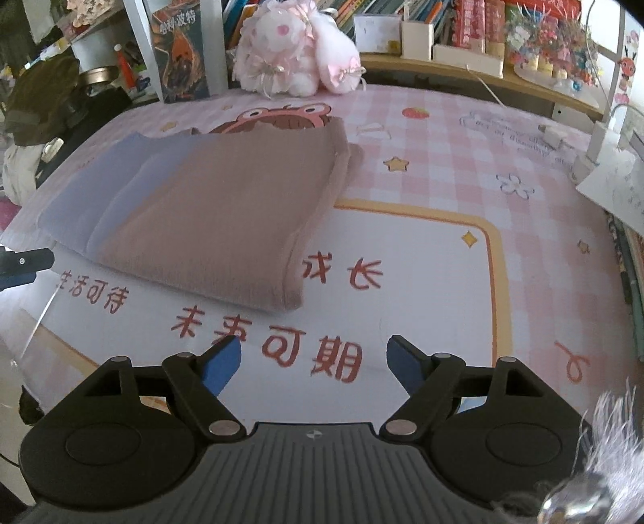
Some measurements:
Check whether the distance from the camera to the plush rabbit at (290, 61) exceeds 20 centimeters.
Yep
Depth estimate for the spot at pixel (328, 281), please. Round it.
21 centimeters
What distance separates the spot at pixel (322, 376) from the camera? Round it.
17 centimeters
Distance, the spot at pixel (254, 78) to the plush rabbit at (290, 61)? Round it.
8 centimeters
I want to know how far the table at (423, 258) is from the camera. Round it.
21 centimeters
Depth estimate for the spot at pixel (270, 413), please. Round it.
16 centimeters
